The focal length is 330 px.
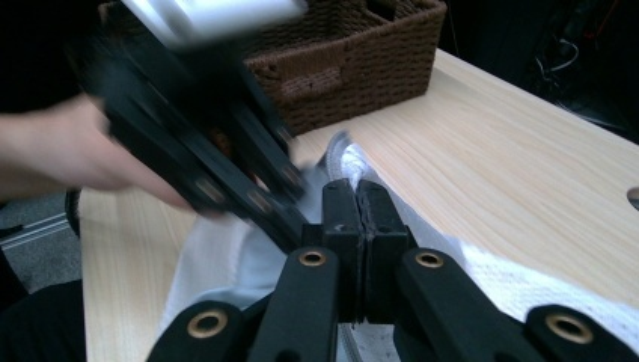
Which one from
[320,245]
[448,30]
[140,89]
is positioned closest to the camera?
[320,245]

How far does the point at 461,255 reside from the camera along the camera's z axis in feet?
0.942

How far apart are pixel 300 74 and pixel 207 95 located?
22.6cm

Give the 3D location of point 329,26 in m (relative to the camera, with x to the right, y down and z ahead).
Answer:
(0.019, -0.291, 0.617)

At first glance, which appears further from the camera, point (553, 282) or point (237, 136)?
point (553, 282)

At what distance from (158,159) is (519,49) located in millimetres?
1430

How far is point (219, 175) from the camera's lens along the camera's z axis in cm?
14.6

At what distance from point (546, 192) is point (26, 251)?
4.931 ft

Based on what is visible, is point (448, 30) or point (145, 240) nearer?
point (145, 240)

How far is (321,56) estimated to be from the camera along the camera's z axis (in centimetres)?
36.4

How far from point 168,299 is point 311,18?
52.2cm

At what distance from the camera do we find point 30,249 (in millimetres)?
1135

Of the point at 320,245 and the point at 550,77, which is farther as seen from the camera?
the point at 550,77

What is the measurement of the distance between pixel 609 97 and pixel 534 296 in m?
1.506

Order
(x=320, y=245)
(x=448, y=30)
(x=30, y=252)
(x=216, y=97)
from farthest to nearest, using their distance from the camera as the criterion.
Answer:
(x=448, y=30), (x=30, y=252), (x=216, y=97), (x=320, y=245)

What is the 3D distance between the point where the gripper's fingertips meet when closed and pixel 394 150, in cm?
30.3

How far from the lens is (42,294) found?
1.214 feet

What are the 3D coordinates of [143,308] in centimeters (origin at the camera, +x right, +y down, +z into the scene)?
(-14.6, 10.7, 27.2)

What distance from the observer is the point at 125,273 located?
29.6 centimetres

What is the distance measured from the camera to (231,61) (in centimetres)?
16.7

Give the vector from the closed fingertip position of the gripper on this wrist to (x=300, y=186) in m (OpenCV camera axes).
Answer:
(-0.018, -0.004, 0.058)

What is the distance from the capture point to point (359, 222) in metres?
0.083

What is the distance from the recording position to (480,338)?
0.160 ft

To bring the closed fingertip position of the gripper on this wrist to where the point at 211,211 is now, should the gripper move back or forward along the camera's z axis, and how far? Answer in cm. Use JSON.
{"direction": "forward", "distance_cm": 3.3}

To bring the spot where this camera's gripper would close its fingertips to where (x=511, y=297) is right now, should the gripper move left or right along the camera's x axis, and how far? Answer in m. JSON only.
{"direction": "right", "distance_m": 0.145}

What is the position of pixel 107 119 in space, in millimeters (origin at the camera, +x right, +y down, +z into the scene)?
(-88, -25, 136)

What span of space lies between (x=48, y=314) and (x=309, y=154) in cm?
33.9
